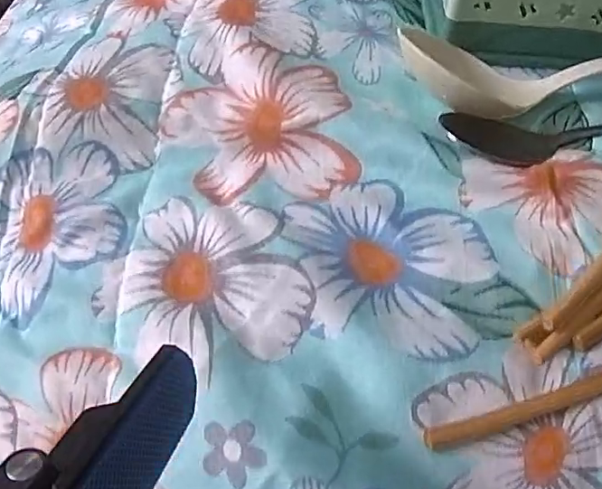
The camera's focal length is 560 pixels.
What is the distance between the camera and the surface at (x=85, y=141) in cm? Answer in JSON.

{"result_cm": 20}

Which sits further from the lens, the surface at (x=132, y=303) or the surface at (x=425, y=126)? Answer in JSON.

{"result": "surface at (x=425, y=126)"}

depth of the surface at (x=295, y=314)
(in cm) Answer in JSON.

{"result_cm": 17}

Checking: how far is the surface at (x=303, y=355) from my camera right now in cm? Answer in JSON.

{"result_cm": 16}

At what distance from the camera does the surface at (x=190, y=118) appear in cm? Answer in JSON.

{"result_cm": 21}

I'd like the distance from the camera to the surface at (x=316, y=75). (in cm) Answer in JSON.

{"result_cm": 22}

